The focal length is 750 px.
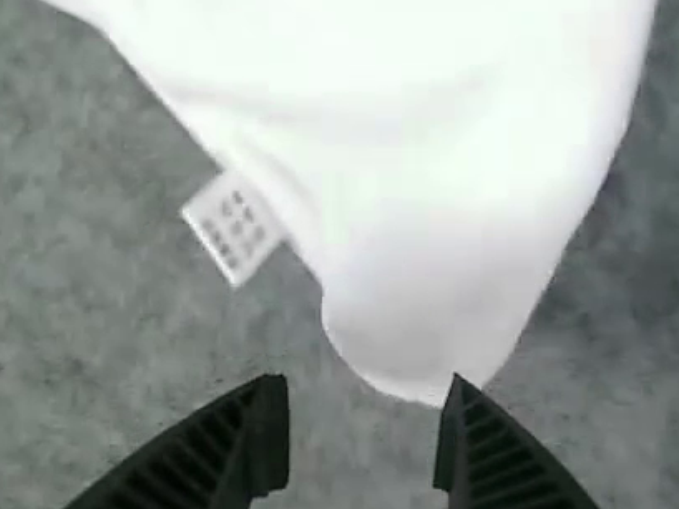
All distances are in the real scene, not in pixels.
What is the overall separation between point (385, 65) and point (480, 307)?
53 millimetres

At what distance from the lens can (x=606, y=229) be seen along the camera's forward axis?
0.142 meters

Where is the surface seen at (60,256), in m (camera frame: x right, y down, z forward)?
(-0.060, 0.000, 0.161)

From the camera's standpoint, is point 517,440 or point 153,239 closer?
point 517,440

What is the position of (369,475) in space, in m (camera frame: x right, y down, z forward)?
(0.007, 0.055, 0.184)

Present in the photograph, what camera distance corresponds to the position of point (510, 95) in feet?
0.431

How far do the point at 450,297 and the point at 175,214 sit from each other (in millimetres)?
59

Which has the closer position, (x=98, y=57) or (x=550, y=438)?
(x=98, y=57)

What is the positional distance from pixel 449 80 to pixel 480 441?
62 mm

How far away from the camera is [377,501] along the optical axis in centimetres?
18.8

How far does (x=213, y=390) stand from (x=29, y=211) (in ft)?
0.188

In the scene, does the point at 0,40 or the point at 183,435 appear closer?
the point at 183,435

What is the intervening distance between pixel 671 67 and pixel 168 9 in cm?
8.6

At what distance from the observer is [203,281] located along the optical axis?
6.31 inches

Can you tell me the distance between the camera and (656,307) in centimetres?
15.0

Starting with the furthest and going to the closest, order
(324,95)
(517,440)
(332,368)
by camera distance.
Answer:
(332,368) → (324,95) → (517,440)

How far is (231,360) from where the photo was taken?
0.560 ft

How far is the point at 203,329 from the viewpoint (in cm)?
16.7

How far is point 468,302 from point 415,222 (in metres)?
0.021

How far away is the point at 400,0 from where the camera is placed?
0.415ft

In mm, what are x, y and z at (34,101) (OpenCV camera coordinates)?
(-58, -29, 144)

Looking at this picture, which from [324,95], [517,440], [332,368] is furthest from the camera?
[332,368]

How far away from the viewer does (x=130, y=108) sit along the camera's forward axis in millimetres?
142
